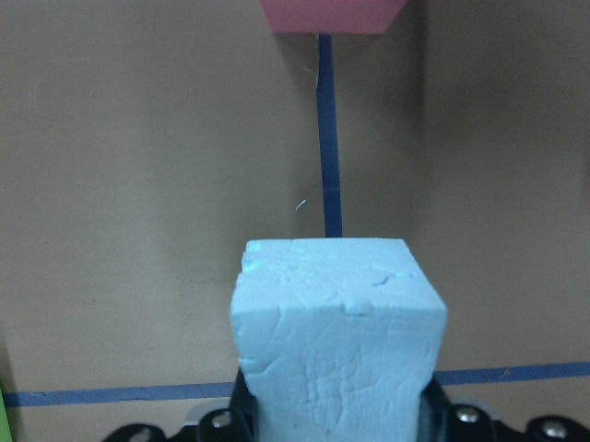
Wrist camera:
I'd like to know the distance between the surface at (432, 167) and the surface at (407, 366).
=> 14.1 centimeters.
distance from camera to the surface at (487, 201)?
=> 24.1 centimeters.
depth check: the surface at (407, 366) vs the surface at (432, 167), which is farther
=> The surface at (432, 167).
